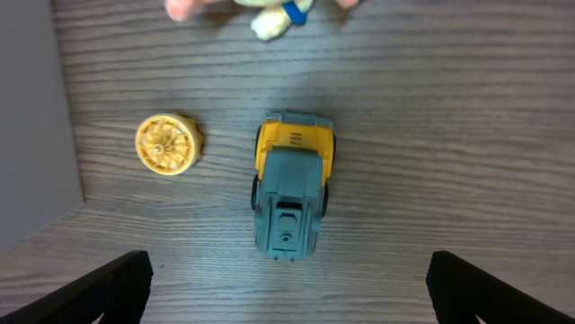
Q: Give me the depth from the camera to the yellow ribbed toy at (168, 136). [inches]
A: Somewhere near 9.4 in.
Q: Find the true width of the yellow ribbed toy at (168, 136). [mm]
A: 53 mm or so.
